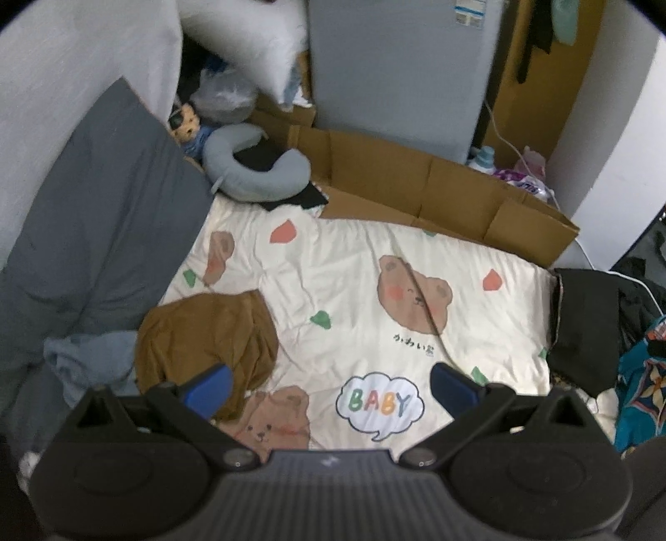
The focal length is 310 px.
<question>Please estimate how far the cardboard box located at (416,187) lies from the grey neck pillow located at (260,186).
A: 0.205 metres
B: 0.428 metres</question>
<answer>B</answer>
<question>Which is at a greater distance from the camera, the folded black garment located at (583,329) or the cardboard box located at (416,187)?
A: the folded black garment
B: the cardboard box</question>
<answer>B</answer>
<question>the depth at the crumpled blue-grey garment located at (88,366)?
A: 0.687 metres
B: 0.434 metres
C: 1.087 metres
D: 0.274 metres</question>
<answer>B</answer>
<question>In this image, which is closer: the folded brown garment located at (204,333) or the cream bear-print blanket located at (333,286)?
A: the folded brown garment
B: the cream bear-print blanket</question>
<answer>A</answer>
